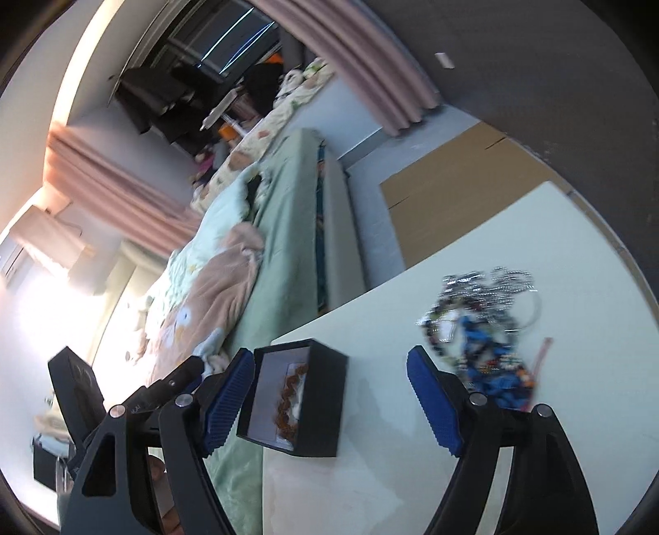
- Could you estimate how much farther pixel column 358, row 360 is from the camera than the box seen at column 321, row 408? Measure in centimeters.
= 4.3
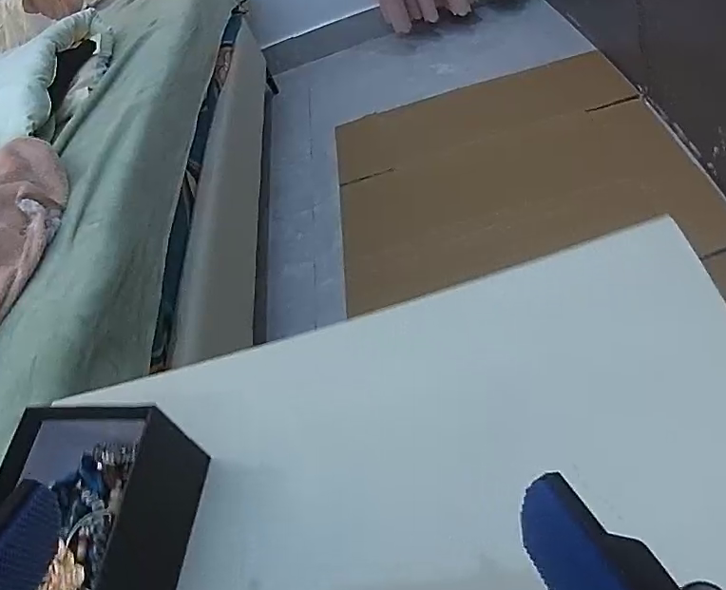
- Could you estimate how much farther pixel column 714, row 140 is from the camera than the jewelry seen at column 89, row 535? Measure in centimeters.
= 56.7
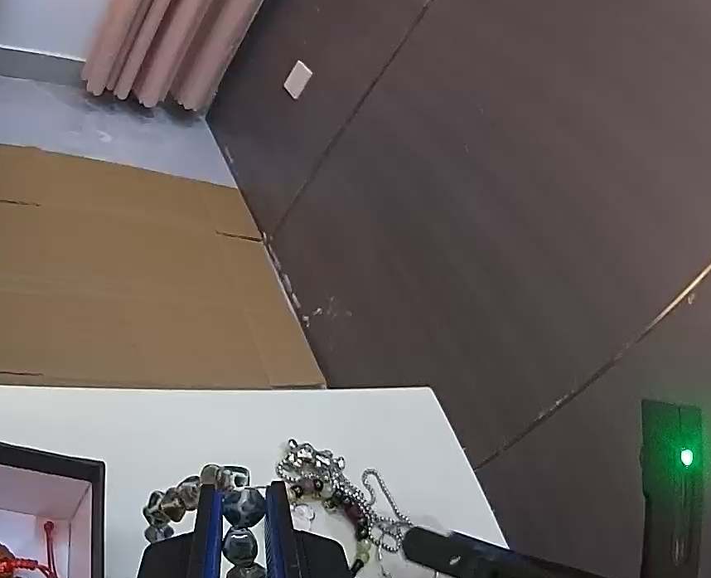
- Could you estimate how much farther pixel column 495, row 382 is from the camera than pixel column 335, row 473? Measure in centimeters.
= 48.5
